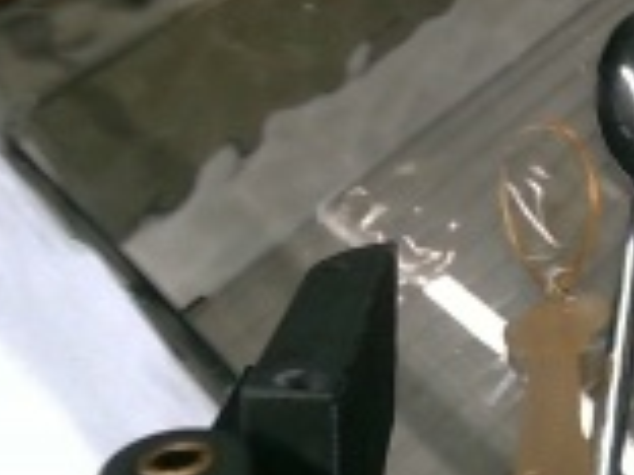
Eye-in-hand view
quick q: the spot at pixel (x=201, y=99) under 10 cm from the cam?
No.
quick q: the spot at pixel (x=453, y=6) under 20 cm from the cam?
No.
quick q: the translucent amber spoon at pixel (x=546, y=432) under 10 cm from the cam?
No.
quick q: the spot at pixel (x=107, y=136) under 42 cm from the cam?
Yes.
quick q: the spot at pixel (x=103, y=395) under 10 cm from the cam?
No.
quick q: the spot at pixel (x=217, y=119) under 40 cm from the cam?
Yes.
